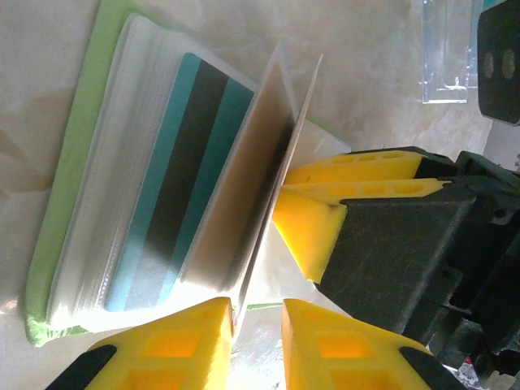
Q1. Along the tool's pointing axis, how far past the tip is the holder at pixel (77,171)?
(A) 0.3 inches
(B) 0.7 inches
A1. (B)

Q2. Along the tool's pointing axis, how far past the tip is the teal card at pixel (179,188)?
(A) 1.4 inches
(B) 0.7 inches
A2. (A)

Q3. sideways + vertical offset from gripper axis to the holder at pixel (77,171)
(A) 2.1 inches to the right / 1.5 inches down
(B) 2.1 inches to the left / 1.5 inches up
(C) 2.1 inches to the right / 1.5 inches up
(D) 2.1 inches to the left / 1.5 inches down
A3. (B)

